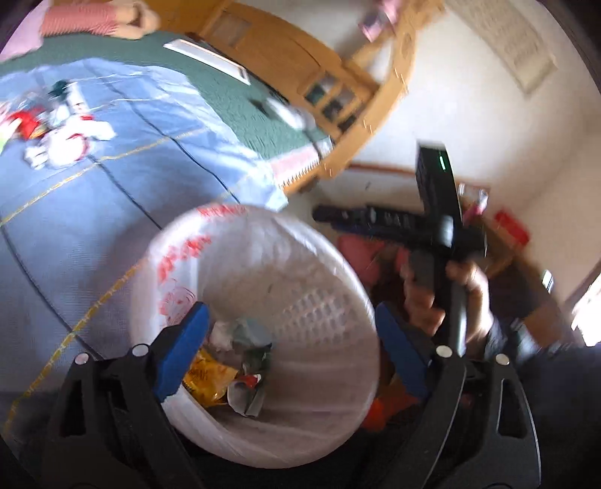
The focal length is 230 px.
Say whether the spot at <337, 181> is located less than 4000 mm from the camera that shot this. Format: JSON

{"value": true}

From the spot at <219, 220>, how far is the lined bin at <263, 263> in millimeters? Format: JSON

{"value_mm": 125}

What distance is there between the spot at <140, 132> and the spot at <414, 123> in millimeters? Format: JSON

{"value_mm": 1312}

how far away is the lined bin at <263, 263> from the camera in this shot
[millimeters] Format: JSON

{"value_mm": 345}

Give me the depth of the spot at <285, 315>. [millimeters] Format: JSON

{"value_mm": 376}

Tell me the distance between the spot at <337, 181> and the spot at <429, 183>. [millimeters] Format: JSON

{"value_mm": 1351}

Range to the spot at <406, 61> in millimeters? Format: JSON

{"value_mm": 596}

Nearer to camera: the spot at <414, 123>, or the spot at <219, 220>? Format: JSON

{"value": "spot at <219, 220>"}

